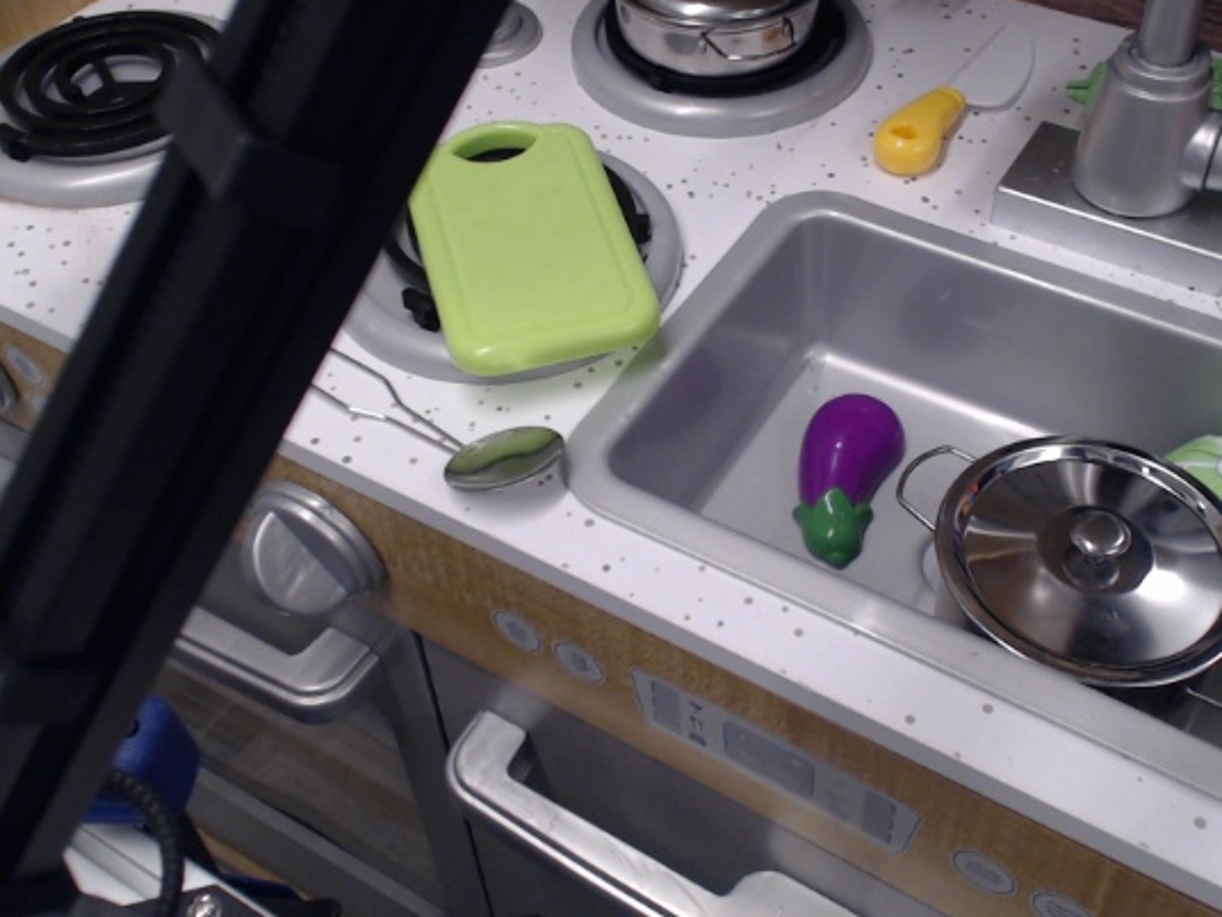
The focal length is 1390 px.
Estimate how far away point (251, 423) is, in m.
0.170
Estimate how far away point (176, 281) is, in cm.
15.9
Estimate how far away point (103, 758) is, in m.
0.185
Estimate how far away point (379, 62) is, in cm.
15.4
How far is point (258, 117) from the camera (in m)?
0.154
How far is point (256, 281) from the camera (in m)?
0.159
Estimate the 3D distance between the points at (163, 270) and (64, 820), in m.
0.080
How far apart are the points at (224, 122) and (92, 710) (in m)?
0.079
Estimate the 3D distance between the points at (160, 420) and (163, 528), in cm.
1.7
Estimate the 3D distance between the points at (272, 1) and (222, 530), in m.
0.067
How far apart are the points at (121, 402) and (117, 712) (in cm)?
4.7
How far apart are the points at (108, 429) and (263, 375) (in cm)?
1.9
